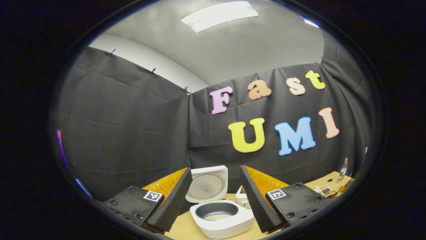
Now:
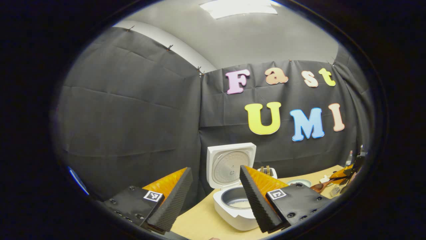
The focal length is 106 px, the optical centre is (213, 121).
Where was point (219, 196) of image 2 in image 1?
[194, 211]
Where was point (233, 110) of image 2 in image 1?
[218, 130]
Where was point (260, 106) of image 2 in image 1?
[243, 124]
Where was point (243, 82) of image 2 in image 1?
[226, 101]
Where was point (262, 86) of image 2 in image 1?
[245, 102]
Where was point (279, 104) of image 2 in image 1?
[262, 119]
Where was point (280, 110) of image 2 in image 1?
[263, 125]
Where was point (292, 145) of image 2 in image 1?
[279, 159]
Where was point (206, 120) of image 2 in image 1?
[194, 141]
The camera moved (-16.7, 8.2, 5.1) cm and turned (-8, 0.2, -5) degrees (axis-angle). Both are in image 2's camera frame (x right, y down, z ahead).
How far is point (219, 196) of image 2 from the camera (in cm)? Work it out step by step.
Same point in image 1: (194, 211)
Lens distortion: too large to triangulate
Depth ≈ 39.1 cm
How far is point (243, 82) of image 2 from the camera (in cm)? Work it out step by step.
Same point in image 1: (226, 101)
Lens distortion: too large to triangulate
Depth ≈ 111.6 cm
